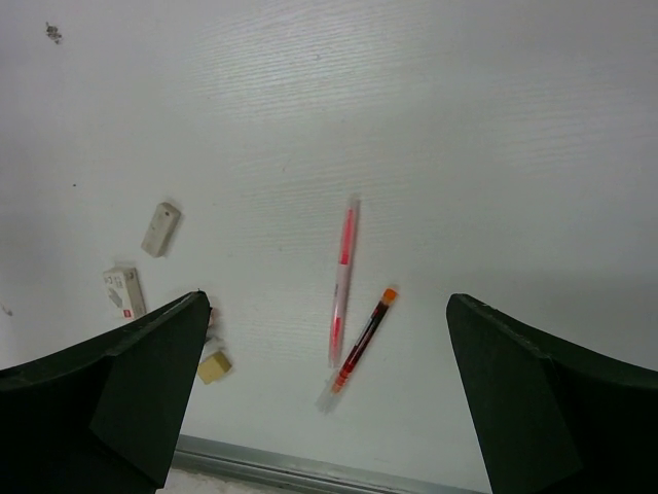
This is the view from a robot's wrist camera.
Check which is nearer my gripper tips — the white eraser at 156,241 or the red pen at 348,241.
red pen

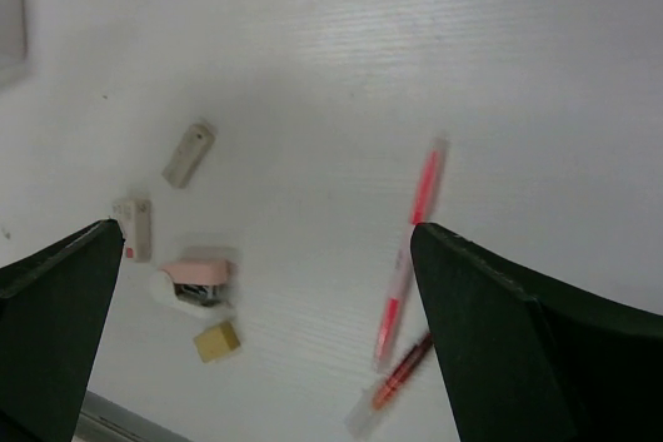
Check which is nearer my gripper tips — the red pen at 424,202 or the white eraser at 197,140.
red pen

